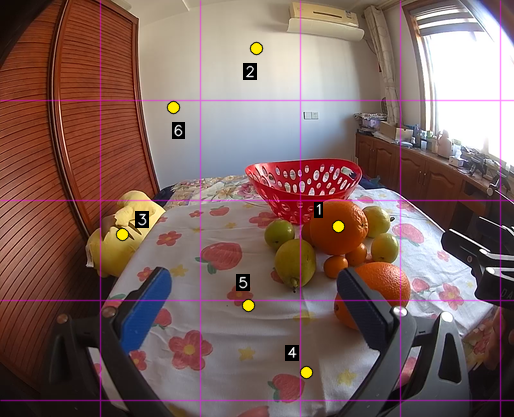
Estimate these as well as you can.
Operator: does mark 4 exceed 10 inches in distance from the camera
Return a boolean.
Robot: false
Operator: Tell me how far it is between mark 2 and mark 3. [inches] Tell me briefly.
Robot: Roughly 85.2 inches.
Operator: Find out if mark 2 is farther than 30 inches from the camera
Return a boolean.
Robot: true
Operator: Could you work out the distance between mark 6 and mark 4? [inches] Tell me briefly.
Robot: About 93.7 inches, straight-line.
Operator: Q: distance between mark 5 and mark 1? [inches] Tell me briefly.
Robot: roughly 6.1 inches
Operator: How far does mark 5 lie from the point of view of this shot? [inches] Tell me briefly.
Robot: Roughly 9.4 inches from the viewpoint.
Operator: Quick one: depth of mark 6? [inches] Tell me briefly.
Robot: It's roughly 72.7 inches from the lens.
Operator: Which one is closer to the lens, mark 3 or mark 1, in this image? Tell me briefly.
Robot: Mark 1.
